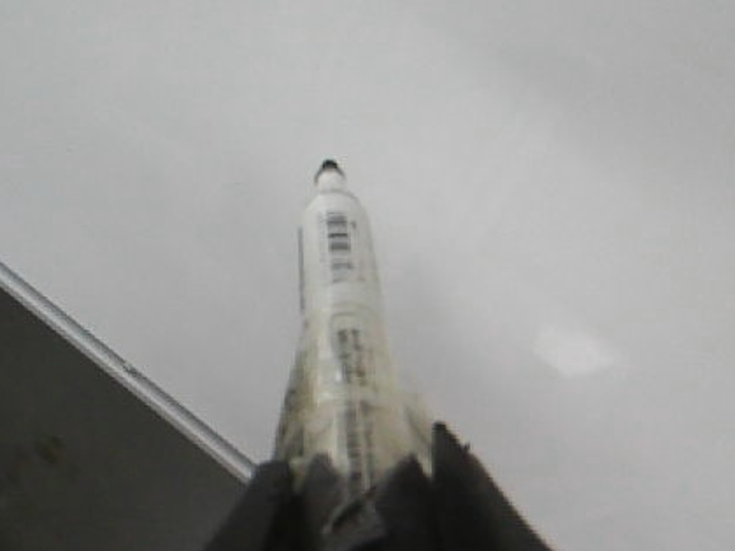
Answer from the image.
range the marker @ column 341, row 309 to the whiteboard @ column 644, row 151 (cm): 13.2
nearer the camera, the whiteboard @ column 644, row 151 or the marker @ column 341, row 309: marker
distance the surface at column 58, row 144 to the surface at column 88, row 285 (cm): 8.2
